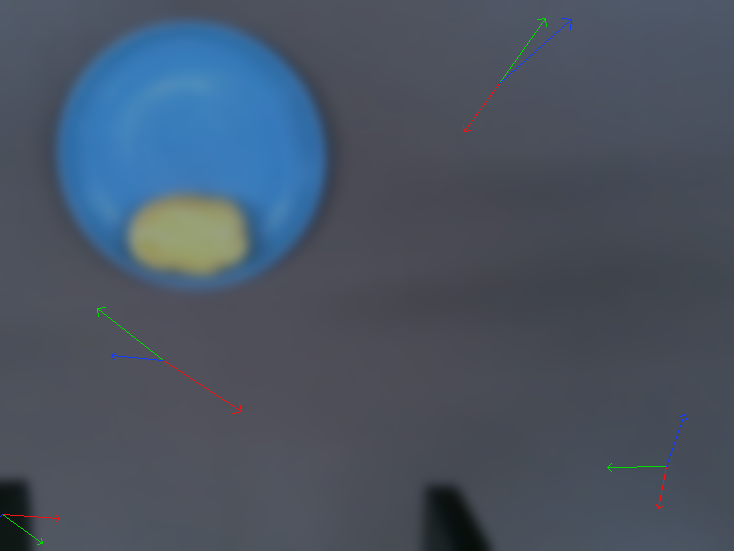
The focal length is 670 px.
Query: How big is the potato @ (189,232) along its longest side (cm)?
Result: 8.8
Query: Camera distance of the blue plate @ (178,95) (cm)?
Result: 50.3
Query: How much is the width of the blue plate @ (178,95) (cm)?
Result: 20.0
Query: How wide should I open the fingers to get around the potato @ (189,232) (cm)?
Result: 5.9
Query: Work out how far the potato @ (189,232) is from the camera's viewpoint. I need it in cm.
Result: 48.5
